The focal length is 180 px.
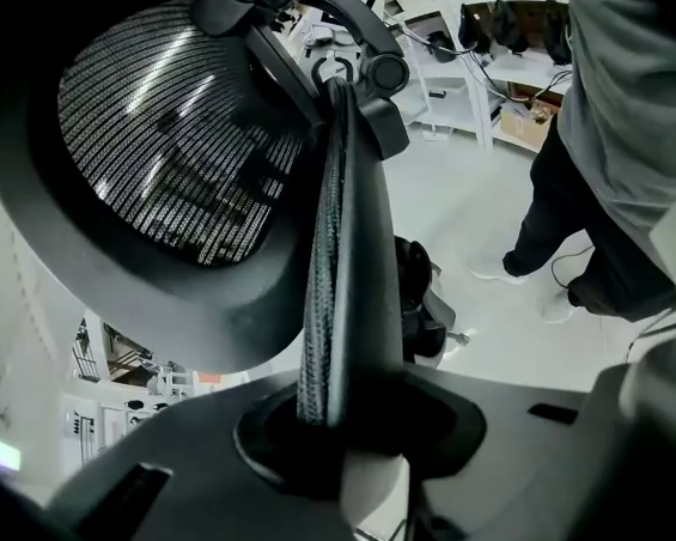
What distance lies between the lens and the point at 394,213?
1302 mm

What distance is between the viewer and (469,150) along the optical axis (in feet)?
3.20

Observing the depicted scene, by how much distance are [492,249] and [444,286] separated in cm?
36.8

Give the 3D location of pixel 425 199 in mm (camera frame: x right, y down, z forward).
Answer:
(624, -516, 1159)

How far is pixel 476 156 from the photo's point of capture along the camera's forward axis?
0.94m

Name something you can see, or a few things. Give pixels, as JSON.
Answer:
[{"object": "backrest", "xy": [182, 139]}]

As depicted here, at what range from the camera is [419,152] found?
4.074ft

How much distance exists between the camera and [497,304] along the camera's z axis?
0.79 m

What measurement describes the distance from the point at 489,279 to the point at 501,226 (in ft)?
1.09

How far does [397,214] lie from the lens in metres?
1.28

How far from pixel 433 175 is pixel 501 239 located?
67.4 centimetres

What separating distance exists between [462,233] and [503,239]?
0.825 feet

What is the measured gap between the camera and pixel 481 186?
0.91 m

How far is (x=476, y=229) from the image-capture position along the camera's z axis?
0.92m

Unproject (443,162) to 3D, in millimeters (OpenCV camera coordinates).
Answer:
(780, -819, 1100)
